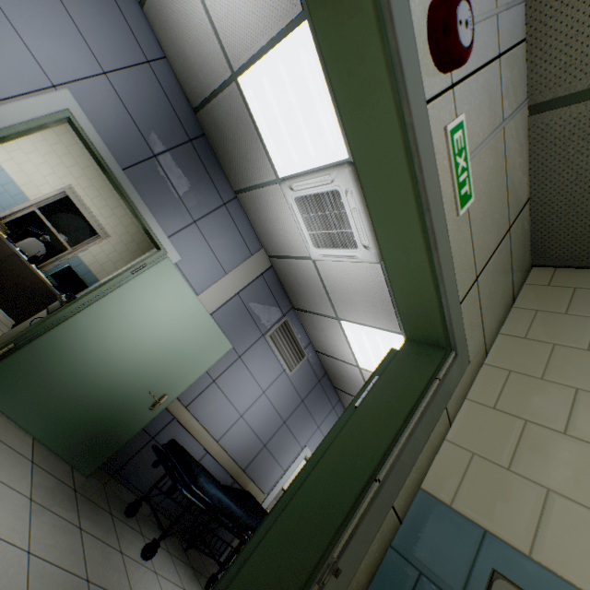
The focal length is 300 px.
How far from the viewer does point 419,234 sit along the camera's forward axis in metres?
1.05

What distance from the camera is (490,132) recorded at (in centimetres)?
130

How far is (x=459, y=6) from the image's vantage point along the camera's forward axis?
853mm

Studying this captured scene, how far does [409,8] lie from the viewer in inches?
31.4

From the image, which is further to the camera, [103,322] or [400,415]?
[103,322]

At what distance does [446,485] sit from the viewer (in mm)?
1226

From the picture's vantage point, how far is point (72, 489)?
8.97 feet

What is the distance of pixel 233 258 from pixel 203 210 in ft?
2.42

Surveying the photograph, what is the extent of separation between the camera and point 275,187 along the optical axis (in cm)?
335

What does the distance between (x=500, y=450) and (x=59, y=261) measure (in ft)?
27.8

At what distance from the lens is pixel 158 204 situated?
3.40 metres

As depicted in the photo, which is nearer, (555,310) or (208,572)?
(555,310)

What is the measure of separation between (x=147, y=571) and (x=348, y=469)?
3.01m

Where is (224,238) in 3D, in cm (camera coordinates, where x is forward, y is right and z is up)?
(398, -95, 76)

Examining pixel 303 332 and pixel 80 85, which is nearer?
pixel 80 85

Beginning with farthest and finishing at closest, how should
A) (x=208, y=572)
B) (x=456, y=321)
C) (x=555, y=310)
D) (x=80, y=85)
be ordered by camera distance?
(x=208, y=572) → (x=80, y=85) → (x=555, y=310) → (x=456, y=321)

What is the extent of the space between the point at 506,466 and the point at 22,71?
4395 millimetres

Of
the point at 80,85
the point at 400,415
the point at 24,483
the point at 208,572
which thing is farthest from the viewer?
the point at 208,572

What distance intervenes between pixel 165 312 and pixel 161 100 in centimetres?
238

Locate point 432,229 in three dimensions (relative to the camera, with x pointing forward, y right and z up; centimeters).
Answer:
(104, 49, 23)

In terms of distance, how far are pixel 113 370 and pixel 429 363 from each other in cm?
319

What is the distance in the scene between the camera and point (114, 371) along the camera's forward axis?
317 centimetres

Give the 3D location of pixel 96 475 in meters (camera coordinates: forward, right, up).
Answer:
(3.31, -2.23, -2.02)
